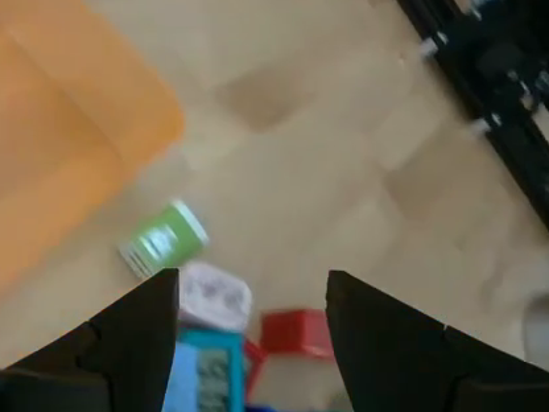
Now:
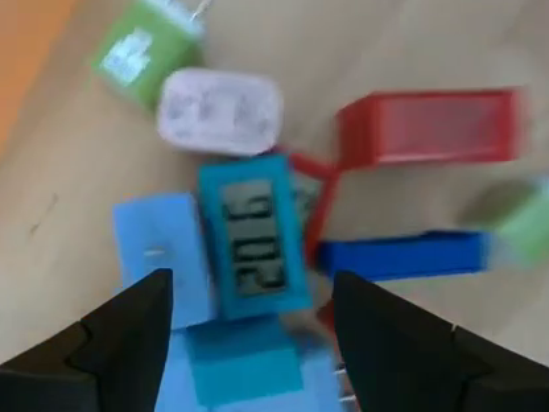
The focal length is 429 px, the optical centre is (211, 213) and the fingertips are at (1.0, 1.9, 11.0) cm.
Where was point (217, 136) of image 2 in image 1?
[213, 312]
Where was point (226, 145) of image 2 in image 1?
[218, 320]
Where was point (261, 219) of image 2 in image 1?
[220, 381]
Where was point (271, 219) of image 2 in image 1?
[225, 382]
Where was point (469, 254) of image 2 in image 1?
out of view
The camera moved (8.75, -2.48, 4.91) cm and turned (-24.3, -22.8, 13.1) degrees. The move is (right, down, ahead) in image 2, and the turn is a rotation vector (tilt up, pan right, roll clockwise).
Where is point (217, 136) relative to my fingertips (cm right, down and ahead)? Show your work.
Match in image 1: (213, 312)
Lens distortion: small
Corrected for the turn = (213, 312) rotated by (24.3, 22.8, -13.1) degrees = (397, 102)
Parallax in x = 397 - 217 = 180 px
Pixels from centre = 397 - 211 = 186 px
Depth = (focal length · move right - pixels from centre · move ahead) / parallax = (429 · 8.75 - 186 · 4.91) / 180 = (3753.75 - 913.26) / 180 = 2840.49 / 180 = 15.8 cm
Right of the camera = (x - centre x) · depth / focal length = (217 - 211) · 15.8 / 429 = 0.2 cm
Down from the camera = (y - centre y) · depth / focal length = (136 - 213) · 15.8 / 429 = -2.8 cm
From the fingertips = (right, down, depth) - fingertips = (0.2, -2.8, 15.8) - (1.0, 1.9, 11.0) = (-0.8, -4.7, 4.8) cm
Is that point where the fingertips would close? no
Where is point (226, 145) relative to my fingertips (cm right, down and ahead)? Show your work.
Match in image 1: (218, 320)
Lens distortion: small
Corrected for the turn = (218, 320) rotated by (24.3, 22.8, -13.1) degrees = (405, 109)
Parallax in x = 405 - 226 = 179 px
Pixels from centre = 405 - 211 = 194 px
Depth = (focal length · move right - pixels from centre · move ahead) / parallax = (429 · 8.75 - 194 · 4.91) / 179 = (3753.75 - 952.54) / 179 = 2801.21 / 179 = 15.6 cm
Right of the camera = (x - centre x) · depth / focal length = (226 - 211) · 15.6 / 429 = 0.5 cm
Down from the camera = (y - centre y) · depth / focal length = (145 - 213) · 15.6 / 429 = -2.5 cm
From the fingertips = (right, down, depth) - fingertips = (0.5, -2.5, 15.6) - (1.0, 1.9, 11.0) = (-0.5, -4.4, 4.6) cm
Is that point where the fingertips would close? no
